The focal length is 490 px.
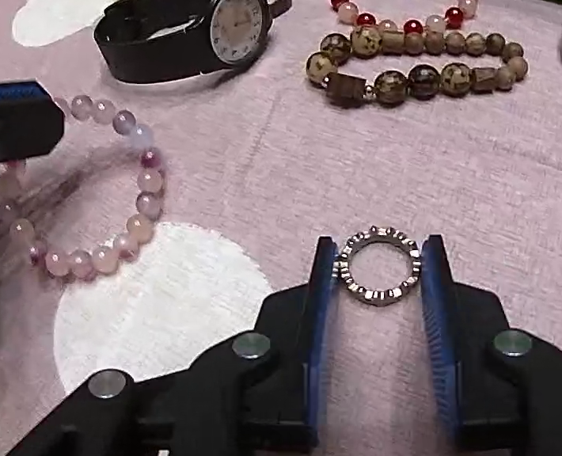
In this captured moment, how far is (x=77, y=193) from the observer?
0.162m

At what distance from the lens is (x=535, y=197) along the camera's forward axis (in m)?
0.132

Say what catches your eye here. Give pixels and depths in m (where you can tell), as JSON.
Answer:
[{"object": "pink bead bracelet", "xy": [105, 191]}, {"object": "bench", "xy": [548, 183], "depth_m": 0.134}, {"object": "small silver ring", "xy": [377, 269]}]

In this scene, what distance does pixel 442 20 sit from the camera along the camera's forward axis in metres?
0.168

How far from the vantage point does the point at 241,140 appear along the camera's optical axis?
16.2 centimetres

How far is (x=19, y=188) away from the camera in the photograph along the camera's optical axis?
0.553ft

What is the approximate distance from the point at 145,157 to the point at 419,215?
9.3 centimetres

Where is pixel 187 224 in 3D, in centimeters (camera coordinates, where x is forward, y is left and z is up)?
(14.9, 2.9, 0.0)

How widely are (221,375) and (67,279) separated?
0.087 m

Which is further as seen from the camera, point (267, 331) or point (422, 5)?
point (422, 5)

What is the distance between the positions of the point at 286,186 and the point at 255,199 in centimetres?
1.1

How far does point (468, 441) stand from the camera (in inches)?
2.75

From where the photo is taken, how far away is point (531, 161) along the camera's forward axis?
0.456 ft

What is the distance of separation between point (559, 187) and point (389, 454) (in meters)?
0.094

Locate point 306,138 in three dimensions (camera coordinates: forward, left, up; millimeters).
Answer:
(158, -8, 29)

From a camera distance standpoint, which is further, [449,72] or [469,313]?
[449,72]

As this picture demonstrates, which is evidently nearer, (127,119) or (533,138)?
(533,138)

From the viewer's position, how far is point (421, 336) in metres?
0.121
